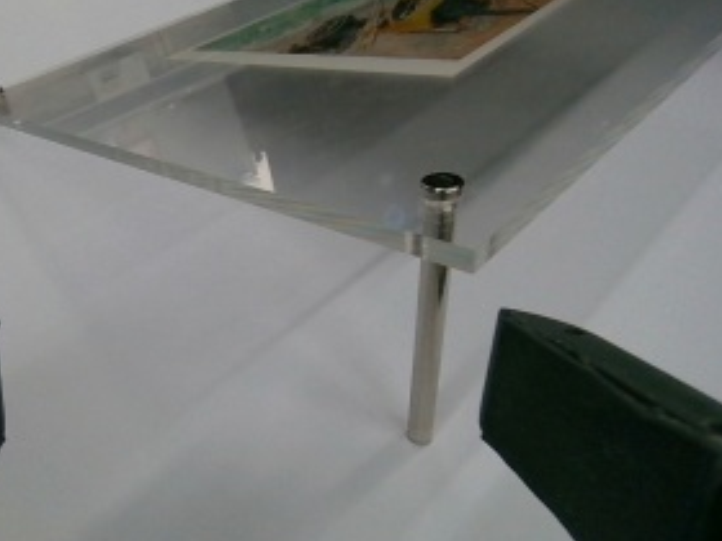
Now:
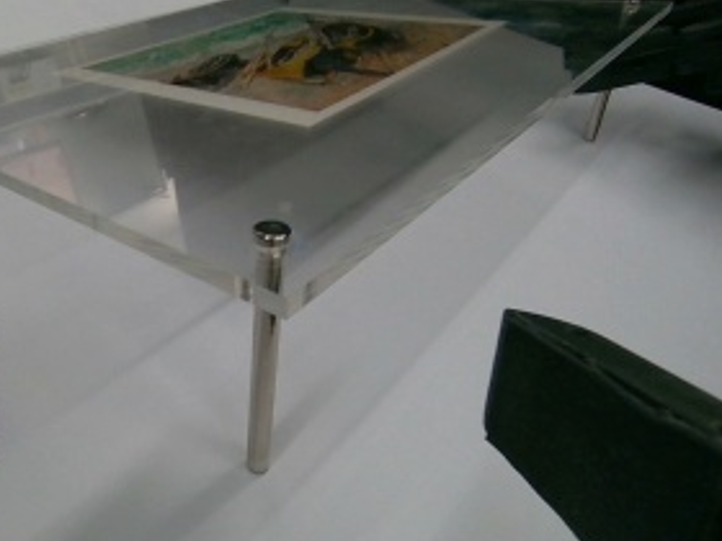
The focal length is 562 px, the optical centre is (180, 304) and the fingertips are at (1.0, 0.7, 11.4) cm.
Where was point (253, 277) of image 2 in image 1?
[424, 232]
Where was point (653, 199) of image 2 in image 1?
out of view
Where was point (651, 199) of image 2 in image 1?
out of view
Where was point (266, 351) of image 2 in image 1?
[434, 311]
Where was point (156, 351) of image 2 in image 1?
[298, 325]
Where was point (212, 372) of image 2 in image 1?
[360, 342]
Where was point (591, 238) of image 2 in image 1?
out of view
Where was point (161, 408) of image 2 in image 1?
[311, 381]
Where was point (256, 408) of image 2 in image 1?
[421, 373]
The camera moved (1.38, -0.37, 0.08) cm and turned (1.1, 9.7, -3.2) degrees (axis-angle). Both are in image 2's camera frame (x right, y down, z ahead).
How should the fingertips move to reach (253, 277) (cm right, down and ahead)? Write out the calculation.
Match in image 1: (424, 232)
Lens distortion: small
Without the rotation = (424, 232) rotated by (-1.1, -9.7, 3.2) degrees = (320, 257)
Shift in x = 320 − 253 = 67 px
Pixels from centre = 320 − 180 = 140 px
Depth = (focal length × move right − pixels from centre × move ahead) / shift = (562 × 1.38 − 140 × 0.08) / 67 = (775.56 − 11.2) / 67 = 764.36 / 67 = 11.4 cm
Right of the camera = (x − centre x) × depth / focal length = (253 − 180) × 11.4 / 562 = 1.5 cm
Down from the camera = (y − centre y) × depth / focal length = (277 − 304) × 11.4 / 562 = -0.5 cm
Offset = (right, down, depth) − fingertips = (1.5, -0.5, 11.4) − (1.0, 0.7, 11.4) = (0.5, -1.2, 0.0) cm
Would the fingertips close on that exact spot? maybe
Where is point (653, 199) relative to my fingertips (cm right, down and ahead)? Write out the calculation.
Match in image 1: out of view, so can't triangulate
Depth ≈ 26.4 cm
Right of the camera ≈ 22.5 cm
Down from the camera ≈ -5.0 cm
Offset = (right, down, depth) − fingertips = (22.5, -5.0, 26.4) − (1.0, 0.7, 11.4) = (21.5, -5.7, 15.0) cm
Would the fingertips close on that exact spot? no
